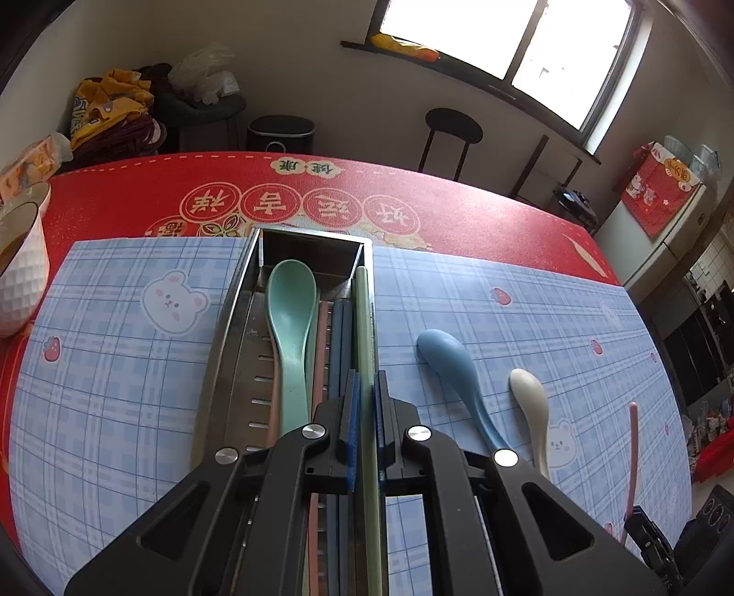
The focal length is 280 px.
[INFO] the metal utensil tray at column 225, row 330 z distance from camera: 15cm
[INFO] camera range gap the cream spoon at column 532, row 407 over the point at column 185, row 413: 5cm
[INFO] the green spoon at column 290, row 321 distance from lens: 19cm
[INFO] viewer distance to the blue spoon at column 452, row 366: 20cm
